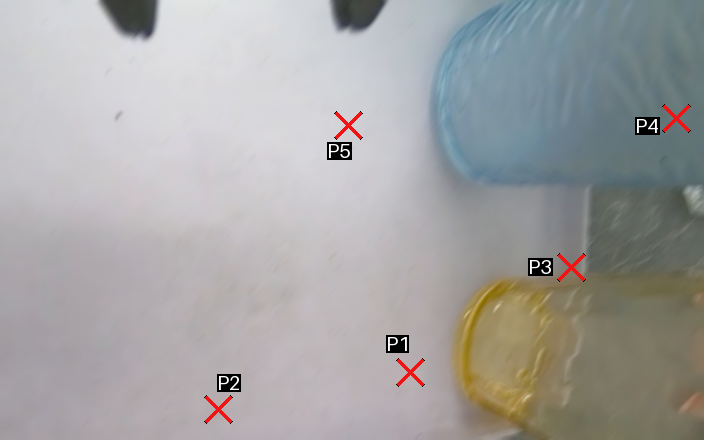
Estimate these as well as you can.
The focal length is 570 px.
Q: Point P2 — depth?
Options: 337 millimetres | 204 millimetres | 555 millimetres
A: 204 millimetres
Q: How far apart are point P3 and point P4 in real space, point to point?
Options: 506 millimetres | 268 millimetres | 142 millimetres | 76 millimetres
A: 142 millimetres
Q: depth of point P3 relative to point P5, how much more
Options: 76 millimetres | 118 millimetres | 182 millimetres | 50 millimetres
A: 76 millimetres
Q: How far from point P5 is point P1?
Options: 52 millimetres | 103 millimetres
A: 103 millimetres
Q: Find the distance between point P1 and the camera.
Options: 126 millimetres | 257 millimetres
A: 257 millimetres
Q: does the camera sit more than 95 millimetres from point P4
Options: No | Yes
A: Yes
